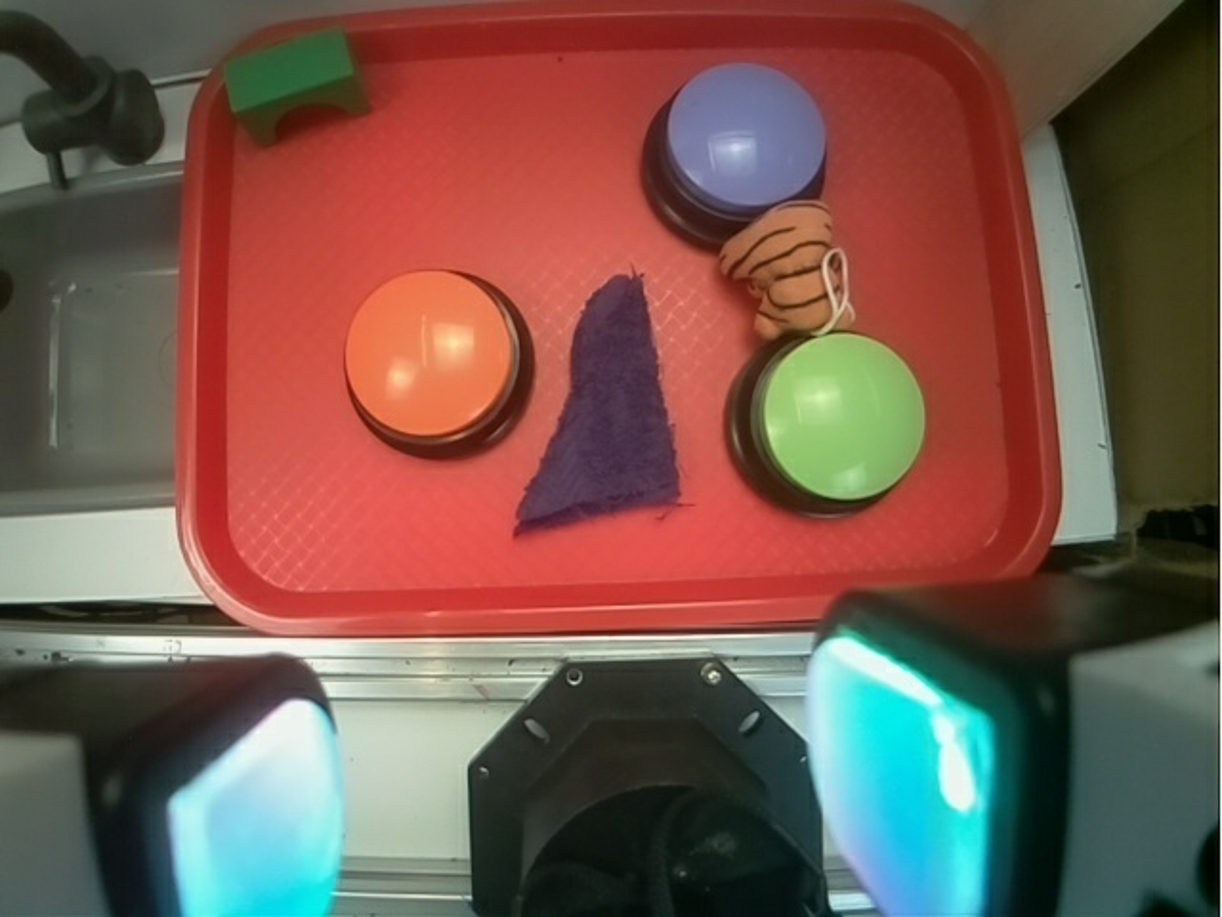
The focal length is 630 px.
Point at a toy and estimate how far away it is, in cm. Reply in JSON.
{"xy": [787, 262], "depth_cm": 26.0}
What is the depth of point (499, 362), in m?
0.27
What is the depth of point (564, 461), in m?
0.29
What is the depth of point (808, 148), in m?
0.27
